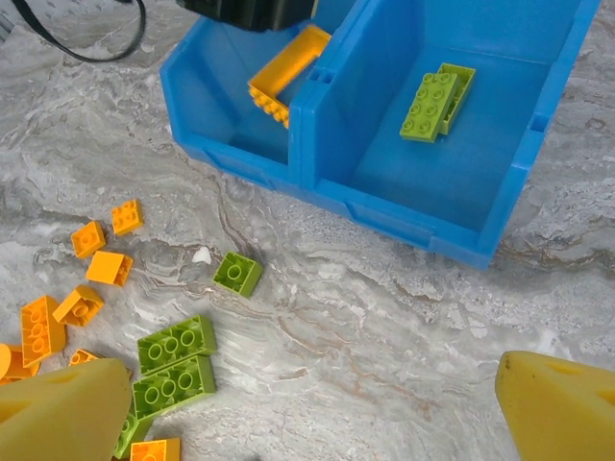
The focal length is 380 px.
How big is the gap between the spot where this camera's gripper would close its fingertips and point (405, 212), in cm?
20.1

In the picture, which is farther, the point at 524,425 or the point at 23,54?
the point at 23,54

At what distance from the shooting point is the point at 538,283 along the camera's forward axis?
283 millimetres

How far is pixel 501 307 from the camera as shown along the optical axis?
28.4 cm

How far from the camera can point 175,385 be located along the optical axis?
0.307 m

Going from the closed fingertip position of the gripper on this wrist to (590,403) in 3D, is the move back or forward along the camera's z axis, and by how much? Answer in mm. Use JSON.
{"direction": "back", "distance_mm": 28}

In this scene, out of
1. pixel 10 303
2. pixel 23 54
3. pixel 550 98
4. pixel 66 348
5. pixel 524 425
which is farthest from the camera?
pixel 23 54

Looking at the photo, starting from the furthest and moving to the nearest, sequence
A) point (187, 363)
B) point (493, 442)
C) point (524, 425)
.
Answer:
point (187, 363), point (493, 442), point (524, 425)

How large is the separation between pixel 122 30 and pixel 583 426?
70.9cm

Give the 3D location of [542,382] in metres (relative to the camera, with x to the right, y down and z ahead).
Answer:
(0.048, 0.031, 0.077)

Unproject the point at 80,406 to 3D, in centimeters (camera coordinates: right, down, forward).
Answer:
(-4.7, 3.6, 7.6)

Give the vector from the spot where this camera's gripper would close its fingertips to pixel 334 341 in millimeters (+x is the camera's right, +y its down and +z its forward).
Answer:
(20, 55, 214)

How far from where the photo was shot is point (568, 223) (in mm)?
294

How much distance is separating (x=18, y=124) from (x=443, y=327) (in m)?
0.643

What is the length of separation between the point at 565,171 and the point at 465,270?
121 millimetres

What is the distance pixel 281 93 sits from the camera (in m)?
0.416

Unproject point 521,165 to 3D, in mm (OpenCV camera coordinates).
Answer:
(119, -36, 208)

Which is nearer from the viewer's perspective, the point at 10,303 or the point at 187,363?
the point at 187,363

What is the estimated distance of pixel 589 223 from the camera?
290 mm

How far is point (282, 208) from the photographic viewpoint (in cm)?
37.2

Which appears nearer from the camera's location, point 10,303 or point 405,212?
point 405,212

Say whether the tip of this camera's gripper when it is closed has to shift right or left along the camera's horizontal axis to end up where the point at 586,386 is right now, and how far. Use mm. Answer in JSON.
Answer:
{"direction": "right", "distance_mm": 52}

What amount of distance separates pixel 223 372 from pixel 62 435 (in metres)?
0.267

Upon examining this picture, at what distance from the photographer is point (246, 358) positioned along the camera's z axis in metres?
0.322

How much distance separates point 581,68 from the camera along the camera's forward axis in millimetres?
344

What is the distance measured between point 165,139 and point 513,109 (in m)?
0.381
